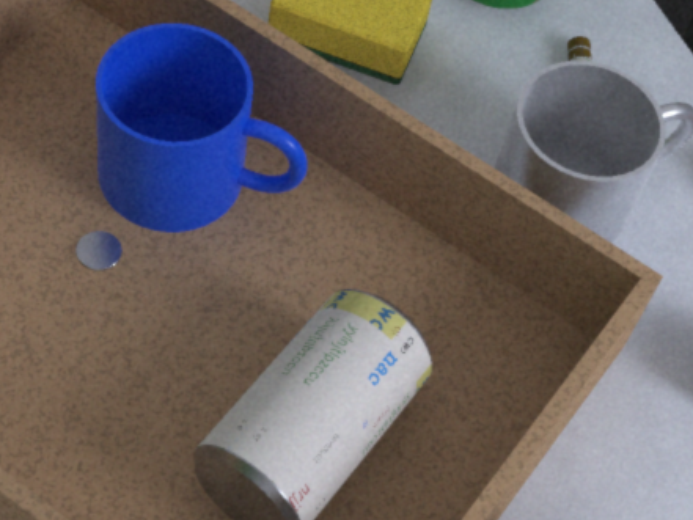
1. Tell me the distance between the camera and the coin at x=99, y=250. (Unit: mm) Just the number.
851
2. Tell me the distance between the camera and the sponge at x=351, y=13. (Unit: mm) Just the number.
927
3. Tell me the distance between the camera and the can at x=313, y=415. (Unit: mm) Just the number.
742
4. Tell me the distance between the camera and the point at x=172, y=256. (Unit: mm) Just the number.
857
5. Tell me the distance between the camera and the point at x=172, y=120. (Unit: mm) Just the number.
903
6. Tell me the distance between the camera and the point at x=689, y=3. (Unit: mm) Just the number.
2169
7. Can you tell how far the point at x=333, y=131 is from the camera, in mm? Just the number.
878
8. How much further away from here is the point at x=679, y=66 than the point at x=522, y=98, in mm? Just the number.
129
